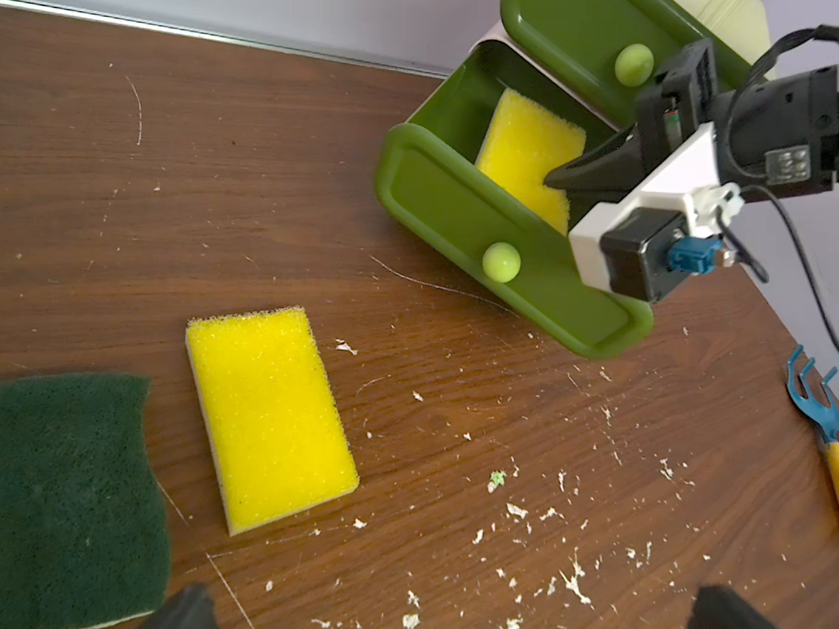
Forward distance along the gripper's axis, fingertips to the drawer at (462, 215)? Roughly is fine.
0.24 meters
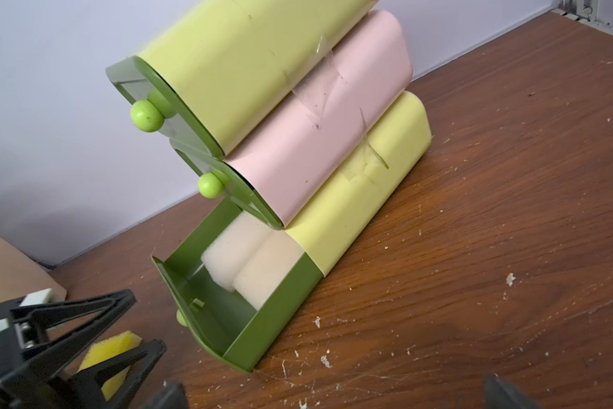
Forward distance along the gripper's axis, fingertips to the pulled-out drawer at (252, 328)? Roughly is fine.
0.14 meters
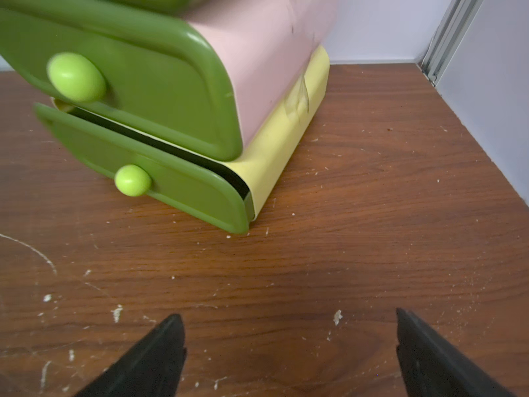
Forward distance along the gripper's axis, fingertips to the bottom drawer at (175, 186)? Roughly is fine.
0.10 meters
